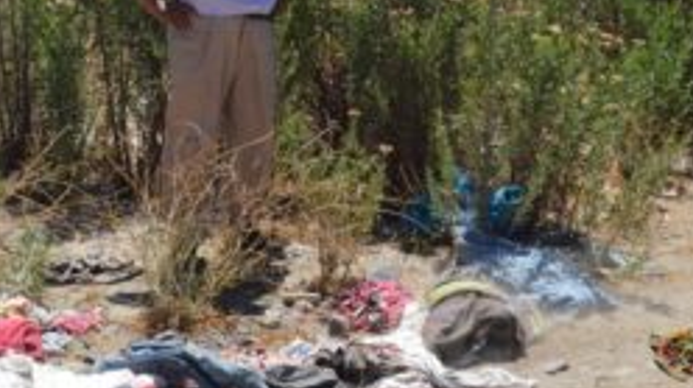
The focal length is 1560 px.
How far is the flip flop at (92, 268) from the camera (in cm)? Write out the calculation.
Opposite edges: (42, 274), (142, 270)
Physical size ≈ 40.5 cm
Size in pixels = √((142 − 42)² + (274 − 270)²) = 100 px
Distance from the camera = focal length × physical size ÷ size in pixels = 1560 × 40.5 ÷ 100 = 631.8 cm
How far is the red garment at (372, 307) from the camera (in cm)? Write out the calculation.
Opposite edges: (333, 306), (408, 305)
Physical size ≈ 28.1 cm
Size in pixels = √((408 − 333)² + (306 − 305)²) = 75 px
Distance from the camera = focal length × physical size ÷ size in pixels = 1560 × 28.1 ÷ 75 = 584.5 cm
